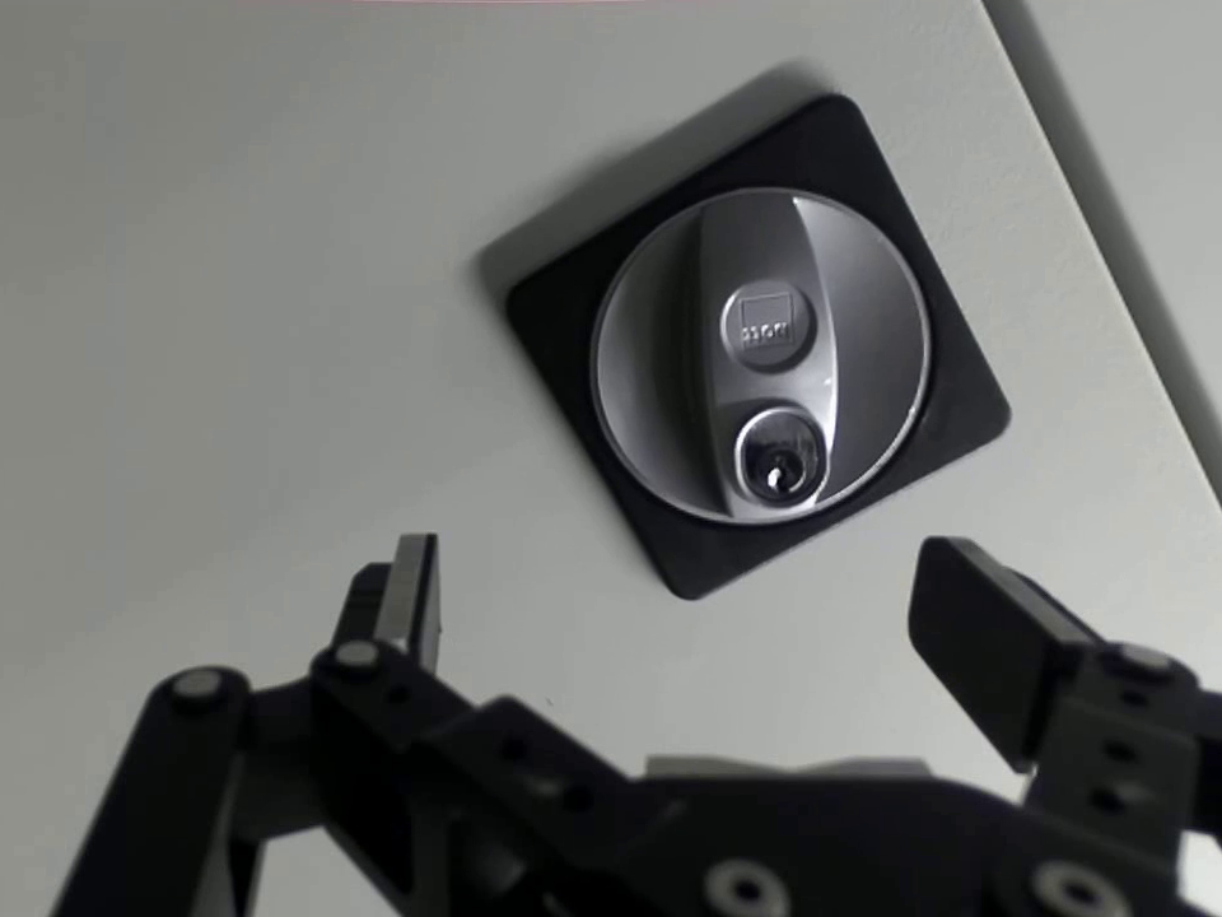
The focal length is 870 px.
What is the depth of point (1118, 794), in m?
0.083
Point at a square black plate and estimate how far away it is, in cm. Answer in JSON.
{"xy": [815, 154], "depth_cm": 18.6}
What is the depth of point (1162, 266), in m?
0.193
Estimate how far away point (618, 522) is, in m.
0.208
